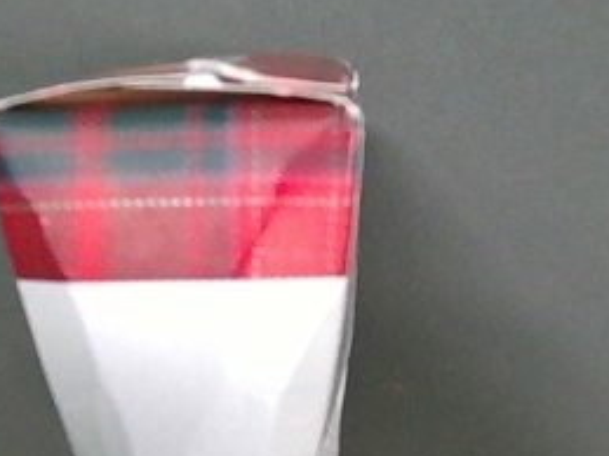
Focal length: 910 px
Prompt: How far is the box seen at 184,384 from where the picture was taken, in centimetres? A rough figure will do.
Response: About 11cm

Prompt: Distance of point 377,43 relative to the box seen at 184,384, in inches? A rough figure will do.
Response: About 5in

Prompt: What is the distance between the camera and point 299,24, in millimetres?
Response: About 218mm

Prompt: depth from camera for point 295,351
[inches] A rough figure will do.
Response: About 5in

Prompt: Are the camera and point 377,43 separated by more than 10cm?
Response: Yes

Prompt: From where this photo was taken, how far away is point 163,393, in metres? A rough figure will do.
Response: About 0.11m

